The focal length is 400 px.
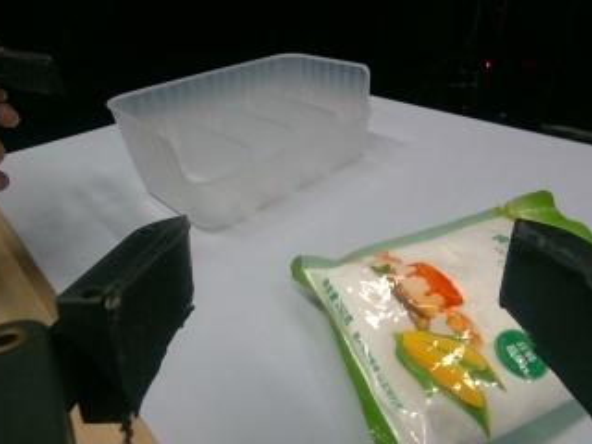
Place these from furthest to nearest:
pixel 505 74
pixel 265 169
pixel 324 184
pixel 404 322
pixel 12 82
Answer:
1. pixel 505 74
2. pixel 324 184
3. pixel 265 169
4. pixel 12 82
5. pixel 404 322

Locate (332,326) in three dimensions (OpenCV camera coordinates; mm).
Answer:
(21, 60, 230)

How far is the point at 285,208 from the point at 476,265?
0.179 metres

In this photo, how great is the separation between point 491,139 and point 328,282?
330mm

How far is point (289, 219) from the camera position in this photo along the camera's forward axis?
35.2cm

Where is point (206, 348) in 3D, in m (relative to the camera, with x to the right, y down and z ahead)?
(-0.054, 0.076, 0.243)

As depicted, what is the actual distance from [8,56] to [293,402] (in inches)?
10.84

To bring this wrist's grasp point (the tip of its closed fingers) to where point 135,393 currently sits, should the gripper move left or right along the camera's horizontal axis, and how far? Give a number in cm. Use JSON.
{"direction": "left", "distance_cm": 3.9}

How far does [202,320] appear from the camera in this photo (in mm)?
262

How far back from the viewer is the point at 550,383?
0.184 m

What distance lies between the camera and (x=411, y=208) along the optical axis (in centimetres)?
35.5

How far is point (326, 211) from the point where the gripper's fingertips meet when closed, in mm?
247

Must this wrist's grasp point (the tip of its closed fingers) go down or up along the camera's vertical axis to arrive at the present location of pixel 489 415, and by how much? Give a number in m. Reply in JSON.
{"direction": "down", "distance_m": 0.080}

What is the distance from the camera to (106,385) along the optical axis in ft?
0.214

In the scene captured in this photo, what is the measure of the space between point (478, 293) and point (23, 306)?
30.7 cm

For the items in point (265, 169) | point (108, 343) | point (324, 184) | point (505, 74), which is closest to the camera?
point (108, 343)

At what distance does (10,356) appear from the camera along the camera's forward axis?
0.055 meters

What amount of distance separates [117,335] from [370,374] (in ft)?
0.528

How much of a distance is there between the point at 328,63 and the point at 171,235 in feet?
1.353

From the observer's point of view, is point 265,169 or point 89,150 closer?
point 265,169

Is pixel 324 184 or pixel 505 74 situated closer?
pixel 324 184

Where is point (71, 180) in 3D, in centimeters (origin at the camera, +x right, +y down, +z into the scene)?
(-24.5, -4.5, 44.3)

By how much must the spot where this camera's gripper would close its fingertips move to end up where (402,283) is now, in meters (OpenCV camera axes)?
(0.050, 0.030, 0.120)

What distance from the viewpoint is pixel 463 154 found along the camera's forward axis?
0.436 meters

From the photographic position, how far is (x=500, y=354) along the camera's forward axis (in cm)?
19.2

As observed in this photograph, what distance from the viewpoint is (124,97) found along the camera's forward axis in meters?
0.383

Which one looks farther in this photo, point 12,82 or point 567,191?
point 567,191
